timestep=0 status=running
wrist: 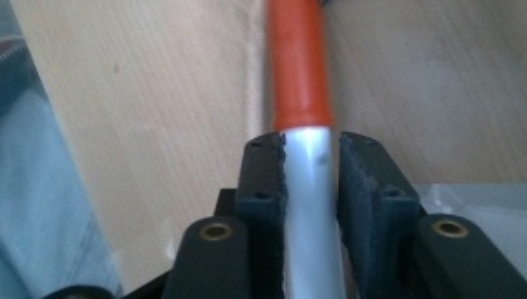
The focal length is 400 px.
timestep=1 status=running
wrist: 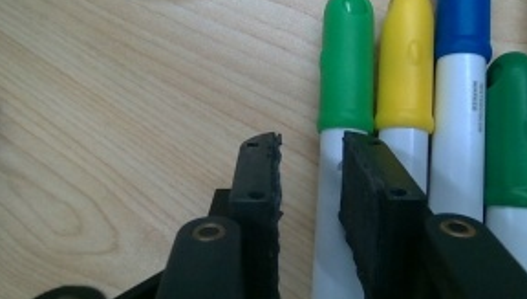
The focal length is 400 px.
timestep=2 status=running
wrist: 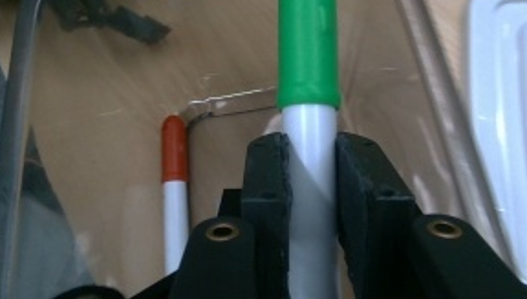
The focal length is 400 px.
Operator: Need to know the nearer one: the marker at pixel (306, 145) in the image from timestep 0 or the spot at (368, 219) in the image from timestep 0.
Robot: the spot at (368, 219) in the image from timestep 0
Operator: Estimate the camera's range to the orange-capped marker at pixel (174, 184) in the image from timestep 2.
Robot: 10.0 inches
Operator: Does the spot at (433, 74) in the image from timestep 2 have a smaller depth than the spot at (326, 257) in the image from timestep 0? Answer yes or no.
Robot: no
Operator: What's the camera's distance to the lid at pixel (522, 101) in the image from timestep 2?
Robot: 9.9 inches
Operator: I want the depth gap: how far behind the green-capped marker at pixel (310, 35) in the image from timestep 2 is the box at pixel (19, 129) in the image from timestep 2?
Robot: 1.7 inches
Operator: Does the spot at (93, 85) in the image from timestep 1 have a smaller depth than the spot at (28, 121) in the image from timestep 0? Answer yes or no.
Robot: yes
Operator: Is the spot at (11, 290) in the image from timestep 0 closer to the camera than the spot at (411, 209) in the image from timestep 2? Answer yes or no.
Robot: no
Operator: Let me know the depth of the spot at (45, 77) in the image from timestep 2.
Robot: 6.6 inches
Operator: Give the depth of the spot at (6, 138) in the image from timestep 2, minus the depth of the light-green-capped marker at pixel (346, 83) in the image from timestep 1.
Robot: 1.3 inches
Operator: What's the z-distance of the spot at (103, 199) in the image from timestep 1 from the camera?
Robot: 5.3 inches
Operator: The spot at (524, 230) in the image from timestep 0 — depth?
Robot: 4.4 inches
